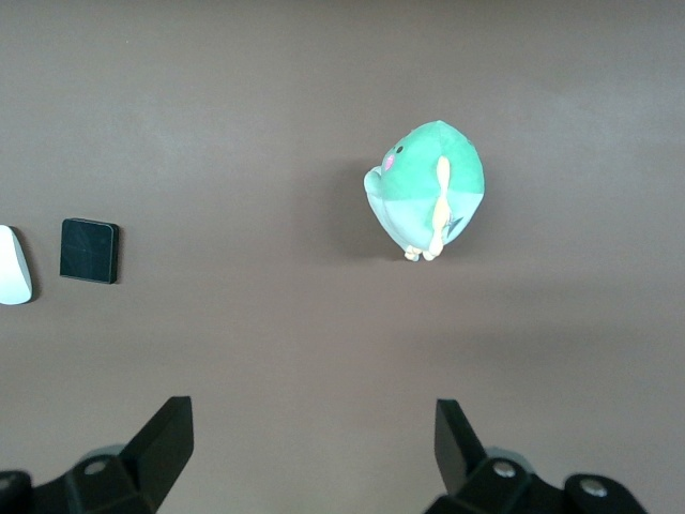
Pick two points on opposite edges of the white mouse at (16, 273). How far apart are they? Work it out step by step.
Physical size ≈ 9.5 cm
Edges: (16, 238), (16, 304)
Size in the image = 304 − 238 = 66 px
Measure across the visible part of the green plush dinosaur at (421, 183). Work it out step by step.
Physical size ≈ 10.7 cm
Edges: (389, 151), (465, 226)
Size in the image = √((465 − 389)² + (226 − 151)²) = 107 px
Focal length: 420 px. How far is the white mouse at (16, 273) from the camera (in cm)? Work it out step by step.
Depth = focal length × physical size ÷ size in the image = 420 × 9.5 ÷ 66 = 60.5 cm
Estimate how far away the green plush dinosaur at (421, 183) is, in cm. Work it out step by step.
Depth = focal length × physical size ÷ size in the image = 420 × 10.7 ÷ 107 = 42.0 cm
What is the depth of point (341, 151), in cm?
55.7
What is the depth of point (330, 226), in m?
0.573
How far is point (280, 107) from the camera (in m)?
0.550
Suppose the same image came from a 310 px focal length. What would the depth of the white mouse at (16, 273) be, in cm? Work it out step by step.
Depth = focal length × physical size ÷ size in the image = 310 × 9.5 ÷ 66 = 44.6 cm
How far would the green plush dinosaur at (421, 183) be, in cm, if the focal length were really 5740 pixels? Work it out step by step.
Depth = focal length × physical size ÷ size in the image = 5740 × 10.7 ÷ 107 = 574.0 cm
